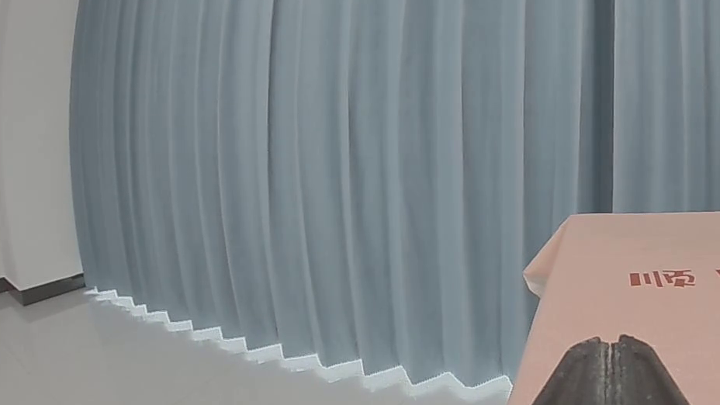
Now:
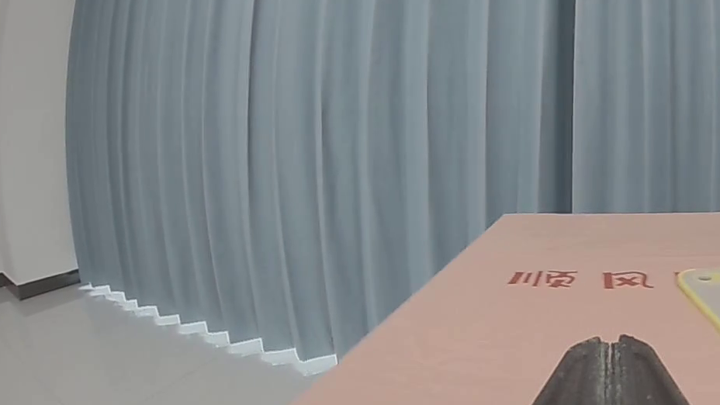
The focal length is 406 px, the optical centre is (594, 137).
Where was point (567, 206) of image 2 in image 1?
[613, 206]
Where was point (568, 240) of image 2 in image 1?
[658, 239]
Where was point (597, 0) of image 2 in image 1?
out of view
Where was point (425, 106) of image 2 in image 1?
[459, 106]
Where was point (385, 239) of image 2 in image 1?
[415, 242]
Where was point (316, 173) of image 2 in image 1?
[342, 175]
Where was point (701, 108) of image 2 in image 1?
out of view
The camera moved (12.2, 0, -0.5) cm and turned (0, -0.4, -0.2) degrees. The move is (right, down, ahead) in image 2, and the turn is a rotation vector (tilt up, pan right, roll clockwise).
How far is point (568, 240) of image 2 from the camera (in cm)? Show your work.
Same point in image 1: (658, 239)
Lens distortion: small
With the camera's turn undone = (658, 239) rotated by (0, 0.4, 0.2) degrees = (661, 239)
Parallax in x = 661 − 568 = 93 px
Pixels from centre = 661 − 594 = 67 px
Depth = (focal length × move right − pixels from centre × move ahead) / parallax = (406 × 12.2 − 67 × (-0.5)) / 93 = (4953.2 − (-33.5)) / 93 = 4986.7 / 93 = 53.6 cm
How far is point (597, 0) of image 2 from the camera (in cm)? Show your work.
Same point in image 1: out of view, so can't triangulate
Depth by eye ≈ 118.7 cm
